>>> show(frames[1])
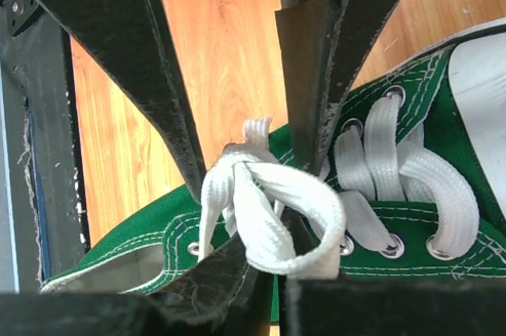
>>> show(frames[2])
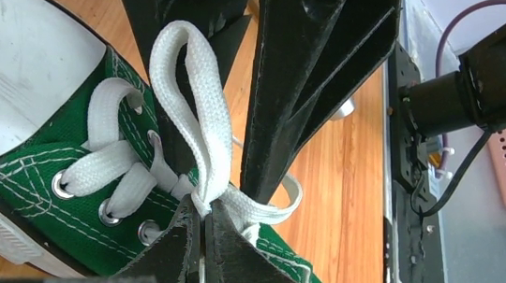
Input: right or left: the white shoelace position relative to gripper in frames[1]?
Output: Right
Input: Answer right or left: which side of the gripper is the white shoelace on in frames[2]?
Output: Left
